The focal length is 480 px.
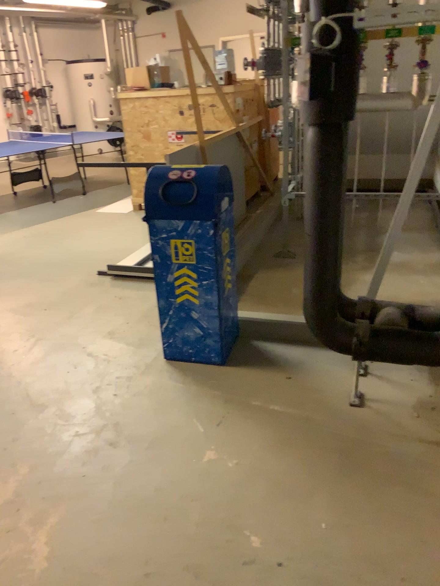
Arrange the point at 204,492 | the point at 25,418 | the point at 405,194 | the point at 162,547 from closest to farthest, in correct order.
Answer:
the point at 162,547, the point at 204,492, the point at 25,418, the point at 405,194

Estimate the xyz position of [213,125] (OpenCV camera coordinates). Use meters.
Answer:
(-0.06, -1.57, 4.71)

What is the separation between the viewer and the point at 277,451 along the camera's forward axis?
2.08 meters

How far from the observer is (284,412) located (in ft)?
7.61

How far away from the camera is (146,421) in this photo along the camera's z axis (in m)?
2.31

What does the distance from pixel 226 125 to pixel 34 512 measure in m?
3.93

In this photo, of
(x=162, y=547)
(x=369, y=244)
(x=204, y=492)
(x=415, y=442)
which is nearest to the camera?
(x=162, y=547)

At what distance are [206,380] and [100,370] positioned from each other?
61cm

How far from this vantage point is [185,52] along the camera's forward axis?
3.89 meters

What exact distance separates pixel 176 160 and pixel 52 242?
5.66 feet

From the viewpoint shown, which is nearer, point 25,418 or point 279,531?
point 279,531

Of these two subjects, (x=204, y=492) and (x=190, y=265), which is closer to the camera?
(x=204, y=492)

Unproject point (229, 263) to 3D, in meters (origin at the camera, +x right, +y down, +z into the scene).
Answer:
(0.06, -0.13, 2.75)

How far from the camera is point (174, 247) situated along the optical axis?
8.14 ft

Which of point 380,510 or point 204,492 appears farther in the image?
point 204,492

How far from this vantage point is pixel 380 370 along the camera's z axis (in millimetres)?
2600

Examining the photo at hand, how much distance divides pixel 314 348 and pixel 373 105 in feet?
6.01

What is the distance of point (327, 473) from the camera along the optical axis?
194 centimetres

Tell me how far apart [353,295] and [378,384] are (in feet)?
3.64

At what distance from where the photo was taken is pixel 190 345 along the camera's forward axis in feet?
8.93

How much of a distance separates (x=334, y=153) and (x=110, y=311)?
210 cm

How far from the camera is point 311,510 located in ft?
5.85

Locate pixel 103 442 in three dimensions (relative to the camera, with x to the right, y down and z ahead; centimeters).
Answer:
(-52, 70, 219)
